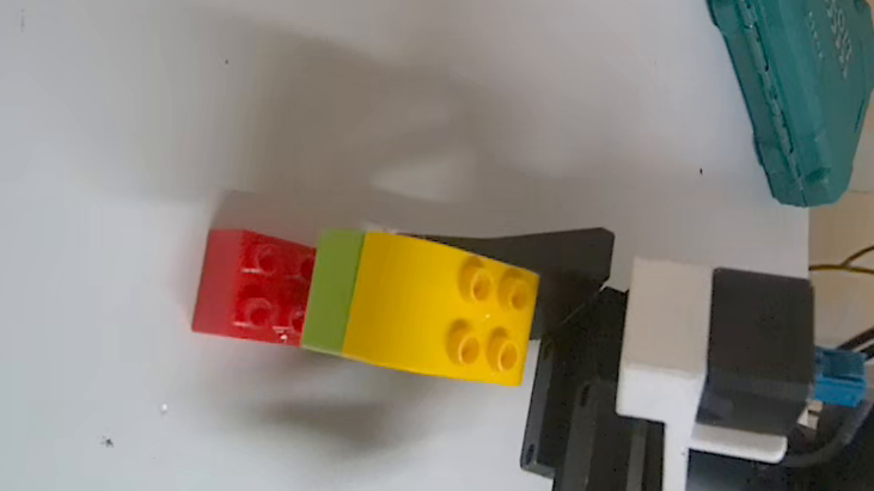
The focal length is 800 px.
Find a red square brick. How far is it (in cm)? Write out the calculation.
Position in the image: (251, 282)
Edge pixels: (246, 341), (263, 235)
Span in pixels = √((263 − 246)² + (341 − 235)²) = 107 px
True span ≈ 3.2 cm
Depth = focal length × true span / span in pixels = 800 × 3.2 / 107 = 23.9 cm
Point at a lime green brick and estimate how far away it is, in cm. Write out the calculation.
Position in the image: (335, 288)
Edge pixels: (319, 351), (346, 231)
Span in pixels = √((346 − 319)² + (351 − 231)²) = 123 px
True span ≈ 3.3 cm
Depth = focal length × true span / span in pixels = 800 × 3.3 / 123 = 21.5 cm
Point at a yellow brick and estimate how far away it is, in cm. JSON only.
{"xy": [442, 318], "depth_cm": 21.9}
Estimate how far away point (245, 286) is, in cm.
25.5
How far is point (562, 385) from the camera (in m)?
0.28
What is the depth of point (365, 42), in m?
0.32
